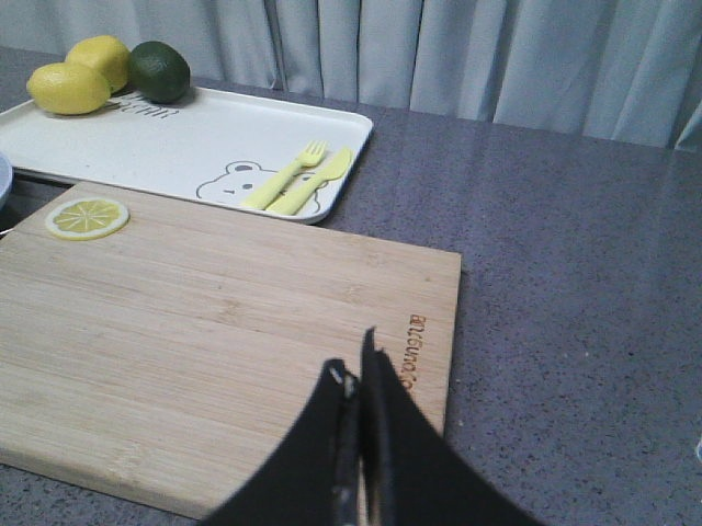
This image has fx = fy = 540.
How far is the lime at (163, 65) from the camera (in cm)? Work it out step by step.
Real span ≈ 6.2 cm
Edges: (140, 90), (177, 52)
Span in pixels = √((177 - 140)² + (90 - 52)²) = 53 px
Distance = focal length × real span / span in pixels = 540 × 6.2 / 53 = 63.2 cm
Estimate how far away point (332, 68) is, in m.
0.731
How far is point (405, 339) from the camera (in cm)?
33.7
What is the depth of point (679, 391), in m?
0.342
